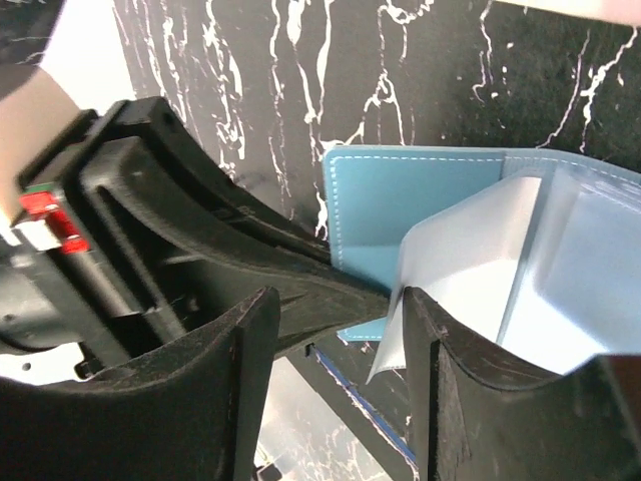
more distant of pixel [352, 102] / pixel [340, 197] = pixel [352, 102]
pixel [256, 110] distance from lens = 298 mm
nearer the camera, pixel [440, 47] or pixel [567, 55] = pixel [567, 55]
